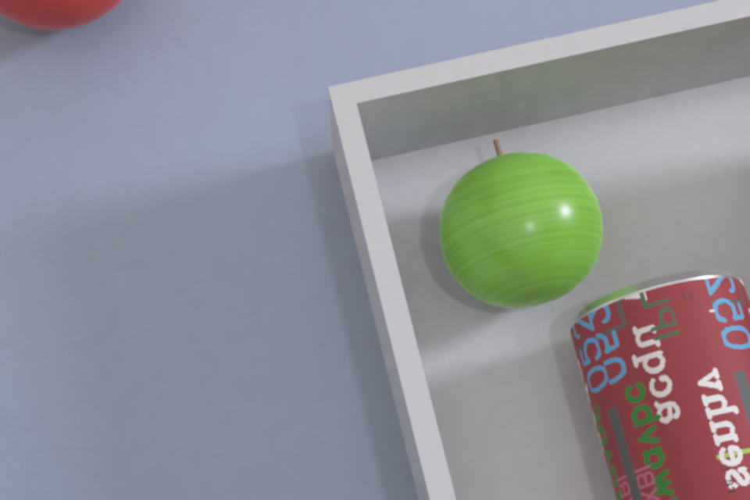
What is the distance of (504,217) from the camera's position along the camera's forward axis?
2.320ft

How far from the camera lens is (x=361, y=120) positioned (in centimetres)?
73.7

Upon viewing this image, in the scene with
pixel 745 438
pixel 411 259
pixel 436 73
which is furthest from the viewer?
pixel 411 259

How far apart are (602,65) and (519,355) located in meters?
0.130

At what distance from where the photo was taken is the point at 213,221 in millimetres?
781

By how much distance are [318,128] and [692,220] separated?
0.567ft

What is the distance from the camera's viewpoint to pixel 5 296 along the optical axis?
771mm

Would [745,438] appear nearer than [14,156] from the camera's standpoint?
Yes

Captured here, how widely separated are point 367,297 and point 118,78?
0.155 meters

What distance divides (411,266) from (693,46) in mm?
154

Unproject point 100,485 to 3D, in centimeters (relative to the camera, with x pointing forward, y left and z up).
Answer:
(74.6, 11.7, -10.0)

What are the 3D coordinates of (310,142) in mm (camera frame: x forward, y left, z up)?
(792, 29, 49)

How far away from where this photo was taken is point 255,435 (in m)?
0.752

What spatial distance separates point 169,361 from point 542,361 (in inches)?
6.39

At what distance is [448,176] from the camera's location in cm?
78.4

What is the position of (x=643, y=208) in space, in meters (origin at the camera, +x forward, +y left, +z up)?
(0.779, -0.119, 0.019)

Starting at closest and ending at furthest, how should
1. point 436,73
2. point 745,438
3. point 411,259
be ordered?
point 745,438
point 436,73
point 411,259

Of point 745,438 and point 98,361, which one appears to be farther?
point 98,361

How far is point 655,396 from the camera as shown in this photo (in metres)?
0.682

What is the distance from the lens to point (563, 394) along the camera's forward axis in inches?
29.68

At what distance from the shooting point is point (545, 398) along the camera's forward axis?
2.472 ft

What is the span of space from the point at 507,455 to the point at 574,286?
7.9 cm
